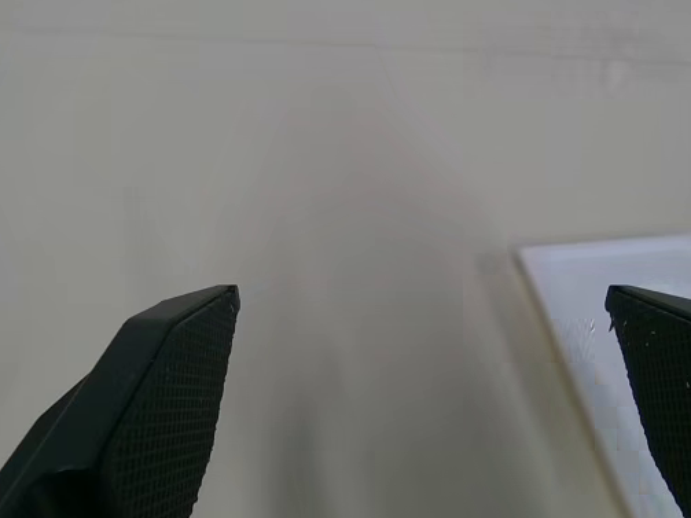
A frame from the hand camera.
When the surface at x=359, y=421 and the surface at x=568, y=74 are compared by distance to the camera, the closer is the surface at x=359, y=421.
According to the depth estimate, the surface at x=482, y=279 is 191 millimetres from the camera.
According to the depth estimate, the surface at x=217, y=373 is 94 millimetres from the camera.
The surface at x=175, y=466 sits 73 millimetres from the camera.
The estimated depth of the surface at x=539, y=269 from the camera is 194 millimetres.
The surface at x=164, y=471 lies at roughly 70 millimetres from the camera.
